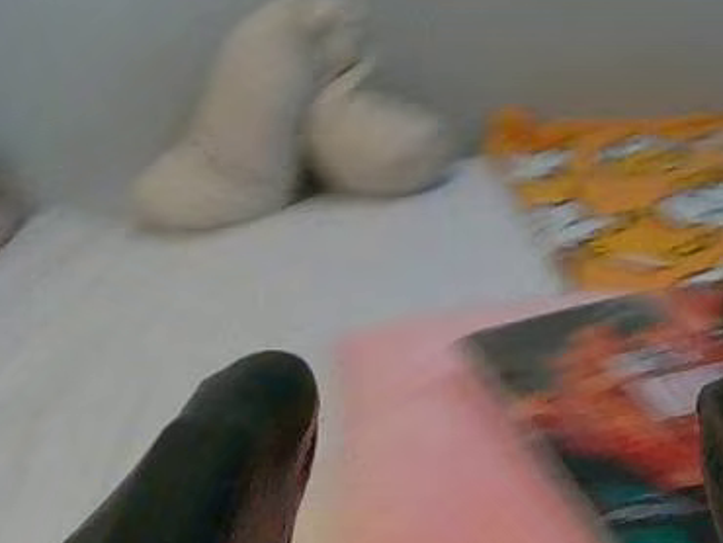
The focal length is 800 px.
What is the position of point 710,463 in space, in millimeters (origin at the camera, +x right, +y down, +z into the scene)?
(45, 25, 98)

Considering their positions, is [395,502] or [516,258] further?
[516,258]

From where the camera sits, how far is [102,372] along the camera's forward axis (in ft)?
2.468

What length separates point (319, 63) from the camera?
1154 millimetres

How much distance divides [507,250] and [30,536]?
1.747ft

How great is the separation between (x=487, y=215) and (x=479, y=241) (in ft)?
0.317

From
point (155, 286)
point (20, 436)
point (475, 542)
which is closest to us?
point (475, 542)

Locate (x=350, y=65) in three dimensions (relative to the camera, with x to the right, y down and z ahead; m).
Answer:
(-0.013, -0.290, 1.159)

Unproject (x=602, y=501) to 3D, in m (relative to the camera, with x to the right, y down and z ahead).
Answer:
(0.081, 0.077, 0.259)

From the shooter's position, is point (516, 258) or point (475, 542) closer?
point (475, 542)

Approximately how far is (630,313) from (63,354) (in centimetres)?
62.0

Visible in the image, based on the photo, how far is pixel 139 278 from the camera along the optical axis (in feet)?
3.223

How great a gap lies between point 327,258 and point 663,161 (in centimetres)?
47.6

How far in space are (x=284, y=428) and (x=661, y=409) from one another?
239 mm

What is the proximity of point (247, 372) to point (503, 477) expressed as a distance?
20.5 cm

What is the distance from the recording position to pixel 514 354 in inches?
13.01

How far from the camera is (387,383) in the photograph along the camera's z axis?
38.7 centimetres

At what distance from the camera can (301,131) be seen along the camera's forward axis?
3.869ft

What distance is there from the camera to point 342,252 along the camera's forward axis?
0.943 m

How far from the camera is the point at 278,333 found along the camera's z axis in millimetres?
763

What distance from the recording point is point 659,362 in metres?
0.315

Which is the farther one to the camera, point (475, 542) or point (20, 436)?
point (20, 436)

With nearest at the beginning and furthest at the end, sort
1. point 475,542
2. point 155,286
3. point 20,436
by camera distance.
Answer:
point 475,542
point 20,436
point 155,286
